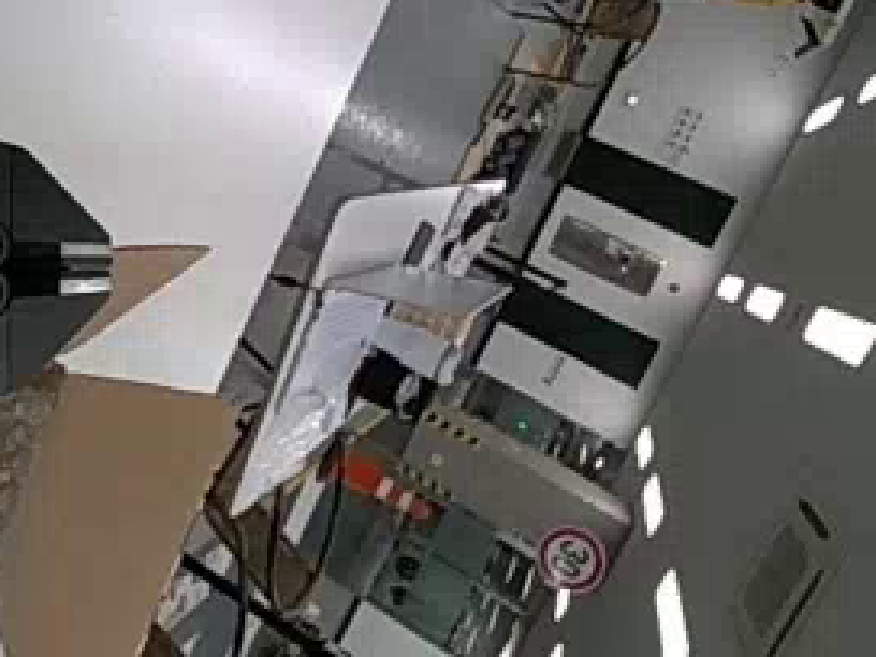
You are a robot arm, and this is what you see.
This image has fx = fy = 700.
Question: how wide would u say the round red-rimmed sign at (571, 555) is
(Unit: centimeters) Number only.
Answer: 44.3

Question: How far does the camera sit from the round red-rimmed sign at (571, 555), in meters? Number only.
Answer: 4.658

